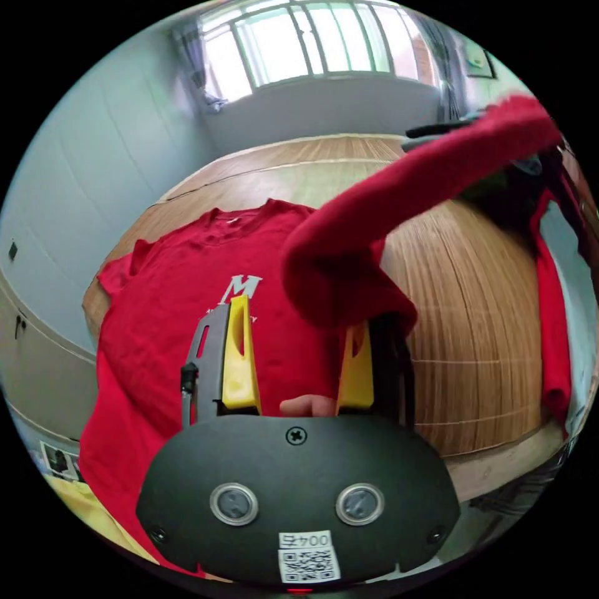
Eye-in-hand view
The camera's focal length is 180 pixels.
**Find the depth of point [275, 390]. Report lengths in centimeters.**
~15.6 cm

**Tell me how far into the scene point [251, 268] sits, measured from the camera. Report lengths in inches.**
~9.9 in

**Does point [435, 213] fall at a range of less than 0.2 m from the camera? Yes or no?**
no

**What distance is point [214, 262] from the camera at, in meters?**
~0.280 m

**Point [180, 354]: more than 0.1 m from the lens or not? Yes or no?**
yes

